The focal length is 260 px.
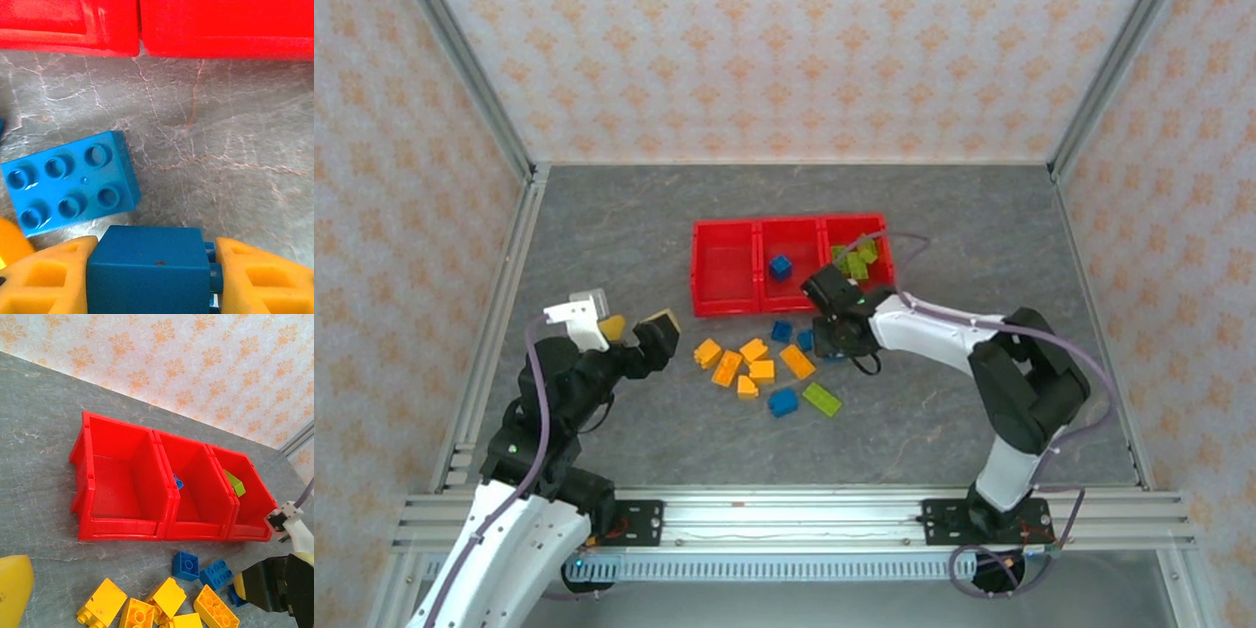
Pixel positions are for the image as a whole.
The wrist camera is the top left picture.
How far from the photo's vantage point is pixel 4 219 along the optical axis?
115 millimetres

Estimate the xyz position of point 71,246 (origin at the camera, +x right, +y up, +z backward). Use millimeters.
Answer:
(-27, -29, -82)

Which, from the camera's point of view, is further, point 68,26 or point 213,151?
point 213,151

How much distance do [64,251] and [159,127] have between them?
0.204 feet

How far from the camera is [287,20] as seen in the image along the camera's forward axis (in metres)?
0.069

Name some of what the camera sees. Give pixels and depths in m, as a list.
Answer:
- blue six-stud lego [71, 186]: 0.099 m

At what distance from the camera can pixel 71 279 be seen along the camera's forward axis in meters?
0.064

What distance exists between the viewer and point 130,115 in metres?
0.114

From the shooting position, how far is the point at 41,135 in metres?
0.119

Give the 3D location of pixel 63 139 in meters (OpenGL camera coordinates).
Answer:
(-0.043, 0.008, -0.118)

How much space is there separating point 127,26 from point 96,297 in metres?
0.079

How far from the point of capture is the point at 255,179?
11.3 cm

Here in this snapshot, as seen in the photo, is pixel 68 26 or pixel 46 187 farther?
pixel 46 187

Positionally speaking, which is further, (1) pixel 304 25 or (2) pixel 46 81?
(2) pixel 46 81

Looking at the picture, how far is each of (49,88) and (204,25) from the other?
77mm

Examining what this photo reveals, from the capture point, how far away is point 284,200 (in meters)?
0.113

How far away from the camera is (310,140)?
0.358 feet

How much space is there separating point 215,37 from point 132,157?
0.062 m
